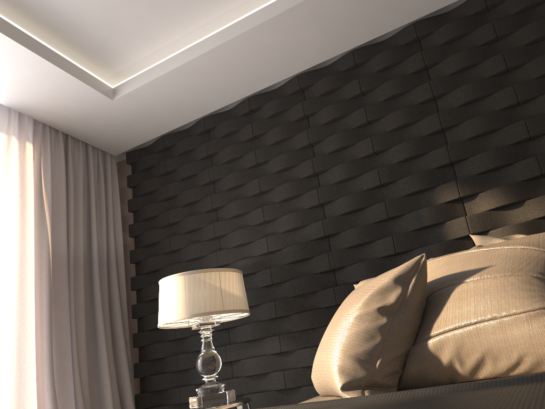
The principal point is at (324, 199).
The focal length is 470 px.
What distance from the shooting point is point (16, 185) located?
2.86m

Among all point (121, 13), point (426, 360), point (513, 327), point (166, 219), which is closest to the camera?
point (513, 327)

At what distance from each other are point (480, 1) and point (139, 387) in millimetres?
3292

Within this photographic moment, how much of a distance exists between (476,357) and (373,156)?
64.1 inches

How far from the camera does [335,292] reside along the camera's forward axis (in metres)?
2.63

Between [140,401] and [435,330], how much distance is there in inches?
101

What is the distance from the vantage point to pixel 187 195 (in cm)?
330

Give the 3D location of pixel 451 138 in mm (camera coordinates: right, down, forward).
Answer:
(691, -335, 2545)

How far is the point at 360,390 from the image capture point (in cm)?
127

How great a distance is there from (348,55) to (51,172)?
2.11 meters

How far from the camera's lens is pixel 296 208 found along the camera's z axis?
291cm

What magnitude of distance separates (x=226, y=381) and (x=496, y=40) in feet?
8.21

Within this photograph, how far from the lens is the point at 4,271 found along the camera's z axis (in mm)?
2613

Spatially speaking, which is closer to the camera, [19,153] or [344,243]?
[344,243]

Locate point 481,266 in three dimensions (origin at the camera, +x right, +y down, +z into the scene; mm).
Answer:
(474, 199, 1410)

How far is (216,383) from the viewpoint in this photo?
2.31 m

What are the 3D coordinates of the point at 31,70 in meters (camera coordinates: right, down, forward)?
(-1.64, -0.72, 2.62)

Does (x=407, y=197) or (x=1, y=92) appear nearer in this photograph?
(x=407, y=197)

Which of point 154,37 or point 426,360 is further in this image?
point 154,37

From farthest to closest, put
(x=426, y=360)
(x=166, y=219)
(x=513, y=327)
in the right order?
(x=166, y=219)
(x=426, y=360)
(x=513, y=327)

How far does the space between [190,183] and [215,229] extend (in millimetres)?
456

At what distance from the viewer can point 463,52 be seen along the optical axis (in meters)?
2.56

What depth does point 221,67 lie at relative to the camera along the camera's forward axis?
9.44ft
